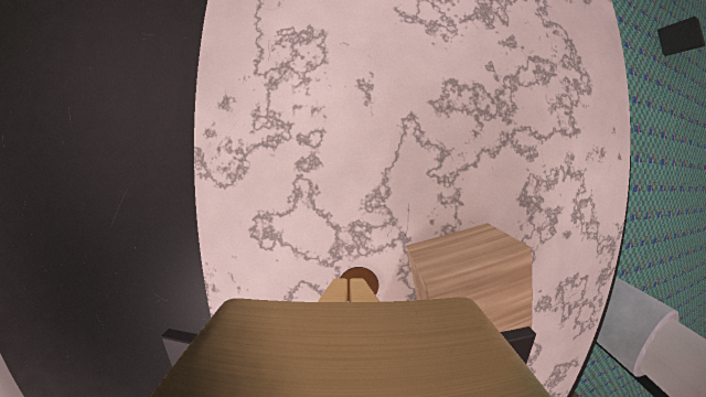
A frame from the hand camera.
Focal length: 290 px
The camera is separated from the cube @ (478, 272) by 118 millimeters.
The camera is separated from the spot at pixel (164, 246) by 178 millimeters.
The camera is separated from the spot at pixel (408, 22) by 153 millimeters.
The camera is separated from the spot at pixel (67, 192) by 175 millimeters.
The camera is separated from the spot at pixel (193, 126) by 165 millimeters.
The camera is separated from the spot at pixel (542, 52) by 151 millimeters.
